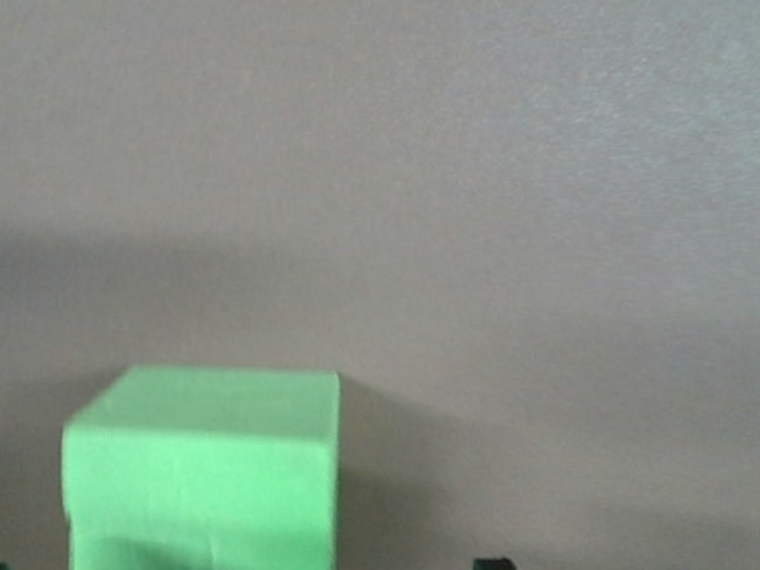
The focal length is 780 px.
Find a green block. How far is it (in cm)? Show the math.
Location: (200, 470)
Edge pixels: (72, 533), (332, 540)
Apparent size = √((332 - 72)² + (540 - 533)²) = 260 px
Real size ≈ 5.7 cm
Distance = focal length × real size / apparent size = 780 × 5.7 / 260 = 17.1 cm
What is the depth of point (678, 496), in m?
0.21
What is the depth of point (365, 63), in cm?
20.5
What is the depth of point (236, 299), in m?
0.21
